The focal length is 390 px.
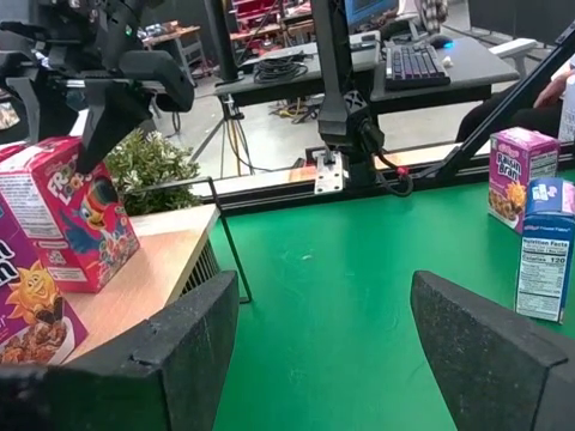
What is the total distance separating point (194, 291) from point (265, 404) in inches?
12.89

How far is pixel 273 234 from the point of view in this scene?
0.64 meters

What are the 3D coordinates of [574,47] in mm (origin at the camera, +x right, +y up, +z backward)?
(396, 232, -528)

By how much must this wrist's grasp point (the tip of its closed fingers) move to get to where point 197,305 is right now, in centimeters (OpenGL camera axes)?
(-3.0, 0.1, 2.8)

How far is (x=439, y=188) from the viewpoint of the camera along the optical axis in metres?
0.64

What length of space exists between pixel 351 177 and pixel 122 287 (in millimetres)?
447

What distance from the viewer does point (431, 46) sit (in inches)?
49.95

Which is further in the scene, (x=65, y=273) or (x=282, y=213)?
(x=282, y=213)

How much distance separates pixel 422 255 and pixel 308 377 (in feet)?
0.75

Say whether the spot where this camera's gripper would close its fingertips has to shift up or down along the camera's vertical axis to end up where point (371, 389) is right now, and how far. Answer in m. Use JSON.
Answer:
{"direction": "down", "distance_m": 0.144}

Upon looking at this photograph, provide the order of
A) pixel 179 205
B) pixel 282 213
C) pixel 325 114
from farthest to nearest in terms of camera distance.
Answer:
pixel 282 213
pixel 325 114
pixel 179 205

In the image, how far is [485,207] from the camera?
0.57m

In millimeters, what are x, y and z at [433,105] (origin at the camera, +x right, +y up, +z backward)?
(370, 279, -983)

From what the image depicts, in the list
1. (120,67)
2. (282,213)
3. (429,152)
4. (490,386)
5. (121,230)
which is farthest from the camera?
(429,152)

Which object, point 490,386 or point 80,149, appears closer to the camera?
point 490,386

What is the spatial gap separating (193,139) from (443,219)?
340.0 centimetres

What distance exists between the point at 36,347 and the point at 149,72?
215 mm

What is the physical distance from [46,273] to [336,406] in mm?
266

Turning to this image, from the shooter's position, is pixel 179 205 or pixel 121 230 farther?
pixel 179 205

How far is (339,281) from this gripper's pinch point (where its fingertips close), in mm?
400

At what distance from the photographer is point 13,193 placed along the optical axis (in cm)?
29.5

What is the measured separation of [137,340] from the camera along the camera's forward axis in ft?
0.22

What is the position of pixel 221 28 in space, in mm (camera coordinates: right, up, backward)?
(-179, 504, -1046)

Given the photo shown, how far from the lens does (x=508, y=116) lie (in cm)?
59.0

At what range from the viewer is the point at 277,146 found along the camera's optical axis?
3316mm

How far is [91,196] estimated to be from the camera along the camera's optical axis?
33.8 cm

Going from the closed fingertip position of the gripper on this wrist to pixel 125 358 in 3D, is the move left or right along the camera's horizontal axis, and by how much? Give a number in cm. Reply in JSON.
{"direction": "left", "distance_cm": 3.6}
